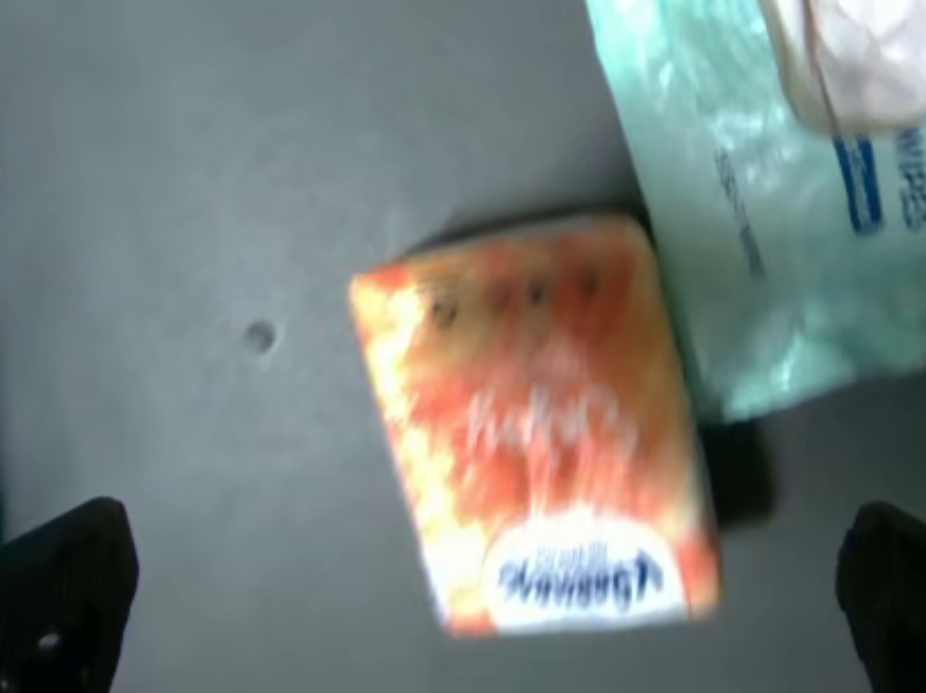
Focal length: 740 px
The separation between the fingertips and the pale green packet measures 82 mm.
